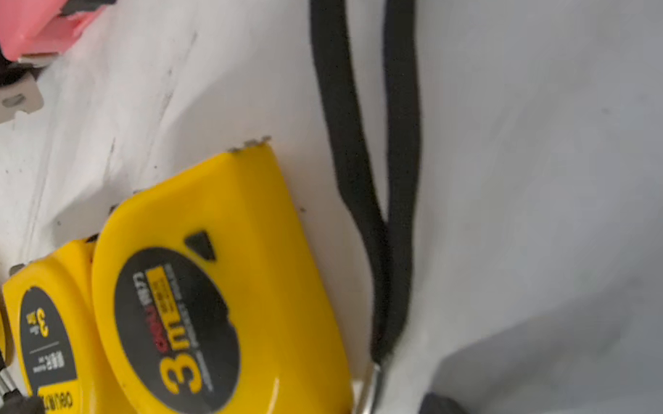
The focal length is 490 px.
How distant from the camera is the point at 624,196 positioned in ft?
0.27

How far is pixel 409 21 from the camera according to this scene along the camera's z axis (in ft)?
0.29

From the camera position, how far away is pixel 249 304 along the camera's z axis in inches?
3.77

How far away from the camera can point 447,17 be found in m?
0.09

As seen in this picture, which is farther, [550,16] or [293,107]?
[293,107]

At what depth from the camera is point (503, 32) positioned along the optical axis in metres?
0.08

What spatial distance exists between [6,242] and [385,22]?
0.604 feet

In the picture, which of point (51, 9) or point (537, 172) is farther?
point (51, 9)

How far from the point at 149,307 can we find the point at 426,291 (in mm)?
57

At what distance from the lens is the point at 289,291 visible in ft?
0.32

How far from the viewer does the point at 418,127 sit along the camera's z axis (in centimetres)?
9.4

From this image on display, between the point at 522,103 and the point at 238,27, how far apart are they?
6.0cm

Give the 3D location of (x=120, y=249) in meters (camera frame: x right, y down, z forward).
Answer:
(-0.048, 0.009, 0.105)

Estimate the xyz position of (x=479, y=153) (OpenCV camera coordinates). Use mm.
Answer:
(24, -9, 91)

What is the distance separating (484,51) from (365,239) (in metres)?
0.04

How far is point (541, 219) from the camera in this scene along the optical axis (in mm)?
89

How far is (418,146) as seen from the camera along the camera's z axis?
9.5 cm

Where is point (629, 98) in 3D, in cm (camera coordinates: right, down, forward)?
(4.2, -1.5, 7.9)

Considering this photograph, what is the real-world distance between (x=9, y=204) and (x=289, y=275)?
0.483 ft

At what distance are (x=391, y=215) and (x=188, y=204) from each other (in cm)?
4.0
